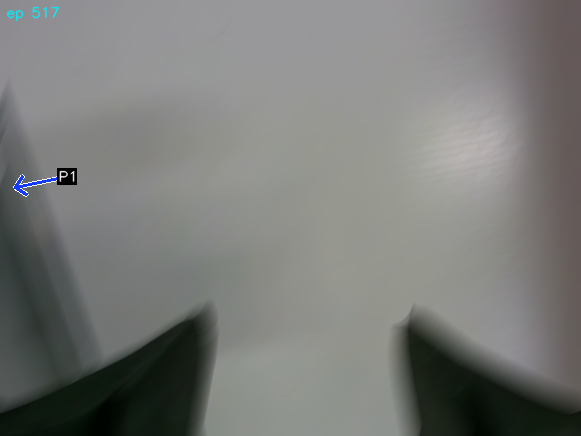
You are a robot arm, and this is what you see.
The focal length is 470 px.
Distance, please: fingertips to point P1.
~23.4 cm
